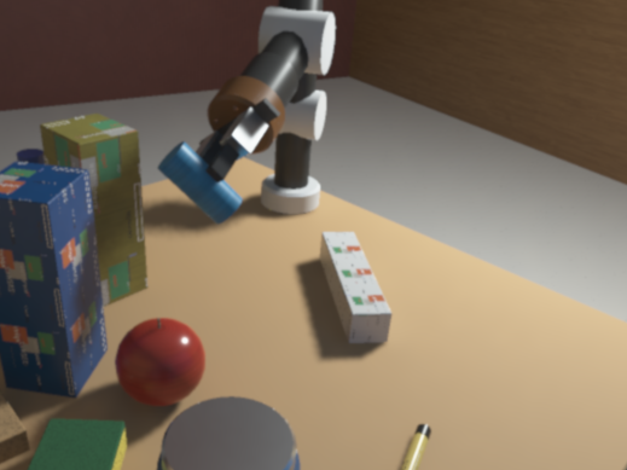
[request] At what distance from the camera does the box at (x=41, y=274) appear (metres)? No need to be exact.
[reply] 0.50 metres.
[request] Find the distance between the cylinder at (x=199, y=183) and the camera. Use metres. No need to be exact.
[reply] 0.57 metres.
[request] is the camera less than 0.9 metres away from point (x=103, y=267)
Return a boolean.
[reply] True
[request] Not the pixel distance, the real one: how far is the box at (x=41, y=274) from the cylinder at (x=199, y=183) (metres)? No need to be exact.
[reply] 0.16 metres.
[request] Give the depth of point (x=59, y=244) relative to the camera. Use metres. No need to be exact.
[reply] 0.49 metres.
[request] Would you say point (x=273, y=446) or point (x=191, y=360) is farther from the camera?
[reply] Point (x=191, y=360).
[request] Guess how far point (x=146, y=379) is from the lens. Use metres. No need to be exact.
[reply] 0.52 metres.
[request] How far back from the lens is point (x=282, y=199) (metres)? No need to be exact.
[reply] 0.92 metres.
